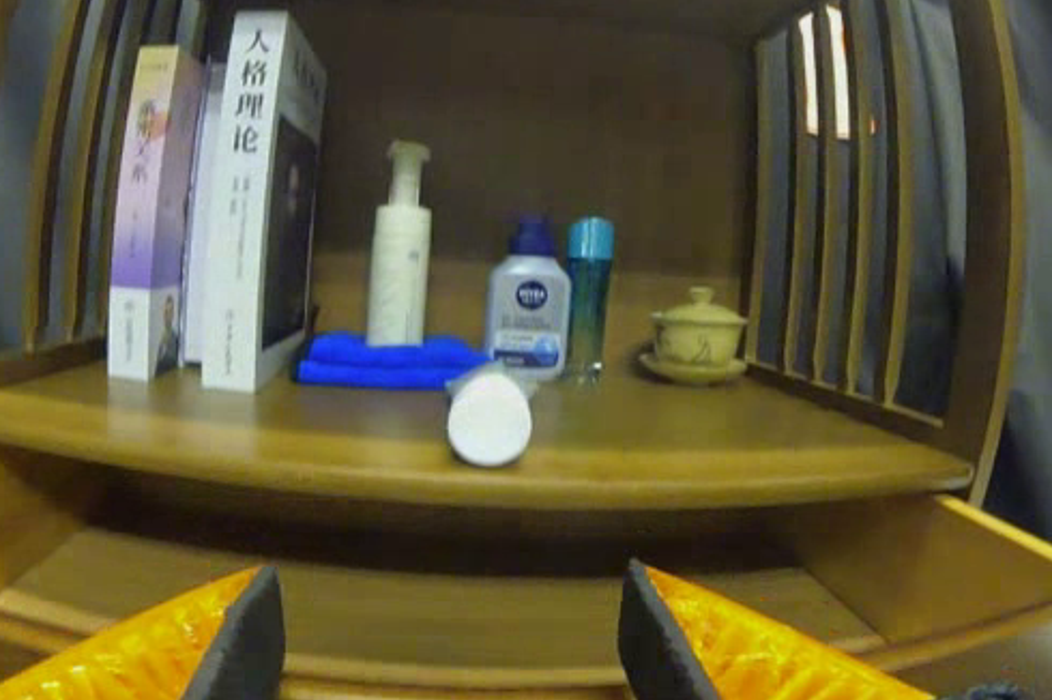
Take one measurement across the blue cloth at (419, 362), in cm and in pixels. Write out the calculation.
Actual span ≈ 12.3 cm
Endpoints: (301, 360), (484, 364)
Apparent span = √((484 - 301)² + (364 - 360)²) = 183 px
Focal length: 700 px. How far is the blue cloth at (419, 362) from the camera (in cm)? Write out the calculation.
Distance from the camera = focal length × actual span / apparent span = 700 × 12.3 / 183 = 47.0 cm
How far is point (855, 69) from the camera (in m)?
0.429
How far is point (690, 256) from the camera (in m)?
0.649
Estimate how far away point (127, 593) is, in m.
0.318
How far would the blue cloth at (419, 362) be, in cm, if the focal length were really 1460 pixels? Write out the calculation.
Distance from the camera = focal length × actual span / apparent span = 1460 × 12.3 / 183 = 98.1 cm
